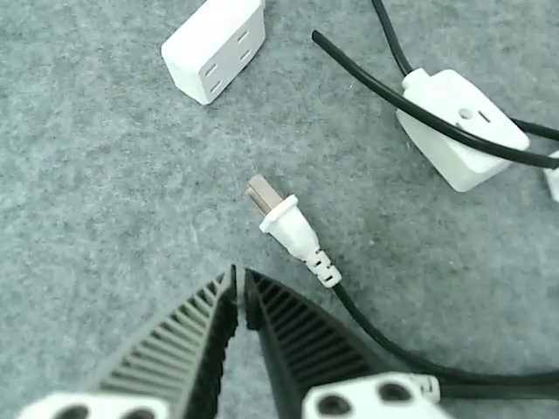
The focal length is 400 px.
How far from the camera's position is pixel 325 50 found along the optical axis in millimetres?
158

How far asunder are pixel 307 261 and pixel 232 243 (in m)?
0.029

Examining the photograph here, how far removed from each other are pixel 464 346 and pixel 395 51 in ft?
0.387

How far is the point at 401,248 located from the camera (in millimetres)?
151

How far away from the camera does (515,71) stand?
0.554 ft

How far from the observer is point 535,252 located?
0.152 meters

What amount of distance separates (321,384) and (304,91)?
0.112 m

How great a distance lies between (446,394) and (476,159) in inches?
3.27

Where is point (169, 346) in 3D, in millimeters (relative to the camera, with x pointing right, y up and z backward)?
(-22, -31, -87)

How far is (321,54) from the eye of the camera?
0.161 metres

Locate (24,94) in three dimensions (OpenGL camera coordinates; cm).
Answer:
(-9.5, 4.3, -15.3)

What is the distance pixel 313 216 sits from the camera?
0.496 ft

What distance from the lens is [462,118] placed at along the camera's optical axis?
0.145m

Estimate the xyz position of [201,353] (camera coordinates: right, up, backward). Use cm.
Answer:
(-1.5, -3.1, -8.4)

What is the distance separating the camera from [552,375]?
142 mm

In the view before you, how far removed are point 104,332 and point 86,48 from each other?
10.9cm

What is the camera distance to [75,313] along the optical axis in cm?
14.3

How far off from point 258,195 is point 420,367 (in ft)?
0.272
